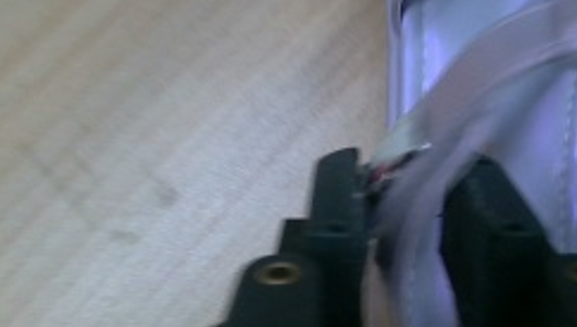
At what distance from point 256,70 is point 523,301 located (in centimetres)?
10.1

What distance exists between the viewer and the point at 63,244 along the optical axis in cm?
15.2

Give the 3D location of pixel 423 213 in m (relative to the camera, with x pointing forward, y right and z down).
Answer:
(0.089, 0.024, 0.009)

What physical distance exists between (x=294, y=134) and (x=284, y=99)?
0.035 feet

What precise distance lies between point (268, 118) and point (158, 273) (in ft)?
0.172

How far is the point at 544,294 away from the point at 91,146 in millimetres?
127

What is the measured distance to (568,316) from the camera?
60 millimetres

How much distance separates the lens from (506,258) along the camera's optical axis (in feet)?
0.234

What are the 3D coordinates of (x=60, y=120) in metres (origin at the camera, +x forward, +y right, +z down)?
(0.156, -0.064, -0.012)

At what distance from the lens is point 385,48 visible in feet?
0.482

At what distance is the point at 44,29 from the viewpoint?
160 millimetres

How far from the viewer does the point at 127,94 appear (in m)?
0.155

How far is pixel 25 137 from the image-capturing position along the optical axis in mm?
157

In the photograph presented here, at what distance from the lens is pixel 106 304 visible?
0.487ft

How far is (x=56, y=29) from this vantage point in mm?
160

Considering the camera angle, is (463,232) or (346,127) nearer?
(463,232)

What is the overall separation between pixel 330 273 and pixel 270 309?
1.3 cm

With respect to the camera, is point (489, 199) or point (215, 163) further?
point (215, 163)

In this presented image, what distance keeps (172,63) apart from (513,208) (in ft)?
0.357

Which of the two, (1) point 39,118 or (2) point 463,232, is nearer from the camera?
(2) point 463,232

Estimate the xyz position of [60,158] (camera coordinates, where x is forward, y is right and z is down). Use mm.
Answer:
(155, -64, -1)
